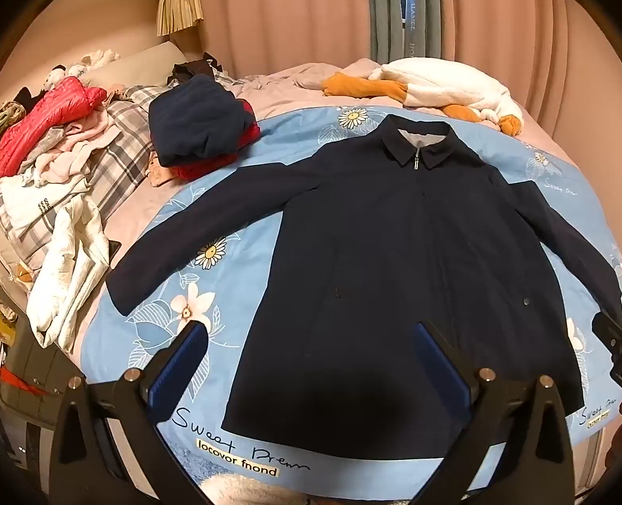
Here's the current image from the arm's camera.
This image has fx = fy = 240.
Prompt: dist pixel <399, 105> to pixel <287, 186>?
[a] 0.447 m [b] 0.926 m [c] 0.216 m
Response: a

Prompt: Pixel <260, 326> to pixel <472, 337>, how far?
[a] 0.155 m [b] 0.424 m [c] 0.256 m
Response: c

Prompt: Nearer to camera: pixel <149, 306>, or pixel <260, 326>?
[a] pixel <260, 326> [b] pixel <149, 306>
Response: a

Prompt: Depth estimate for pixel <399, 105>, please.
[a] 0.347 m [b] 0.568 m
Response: b

